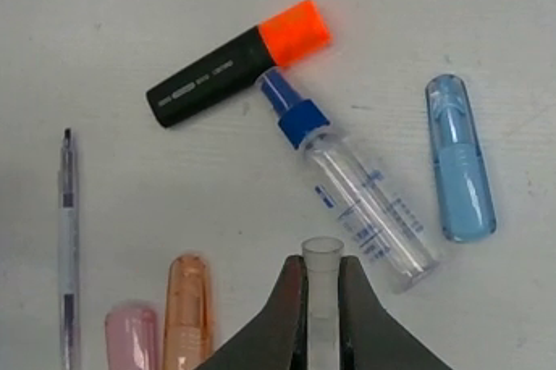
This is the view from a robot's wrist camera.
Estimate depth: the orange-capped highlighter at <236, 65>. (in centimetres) 33.6
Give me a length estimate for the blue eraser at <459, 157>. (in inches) 3.4
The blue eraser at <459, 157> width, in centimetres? 2.6
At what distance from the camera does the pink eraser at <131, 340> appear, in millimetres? 341
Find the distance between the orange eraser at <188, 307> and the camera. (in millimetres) 337
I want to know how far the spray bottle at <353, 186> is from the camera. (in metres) 0.315
